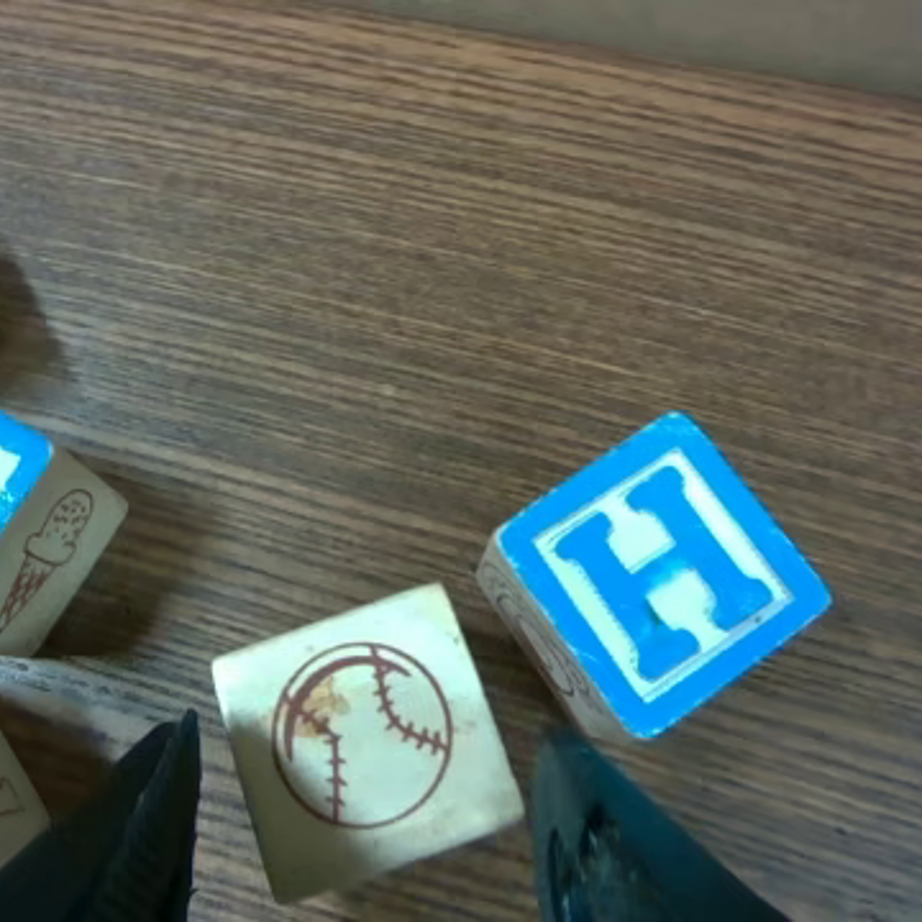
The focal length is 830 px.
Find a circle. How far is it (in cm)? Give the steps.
Position in the image: (364, 715)
Opposite edges: (362, 644), (362, 828)
Size in the image = 828 − 644 = 184 px
Physical size ≈ 2.0 cm
Distance = focal length × physical size / size in the image = 830 × 2.0 / 184 = 9.0 cm
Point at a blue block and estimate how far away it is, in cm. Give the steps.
Position in the image: (672, 585)
Opposite edges: (588, 467), (737, 675)
Size in the image = √((737 − 588)² + (675 − 467)²) = 256 px
Physical size ≈ 3.0 cm
Distance = focal length × physical size / size in the image = 830 × 3.0 / 256 = 9.7 cm
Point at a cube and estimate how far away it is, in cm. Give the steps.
Position in the image: (377, 779)
Opposite edges: (318, 622), (403, 864)
Size in the image = √((403 − 318)² + (864 − 622)²) = 256 px
Physical size ≈ 2.8 cm
Distance = focal length × physical size / size in the image = 830 × 2.8 / 256 = 9.1 cm
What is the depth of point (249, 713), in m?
0.097
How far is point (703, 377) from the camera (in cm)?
13.9
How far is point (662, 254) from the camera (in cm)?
14.6
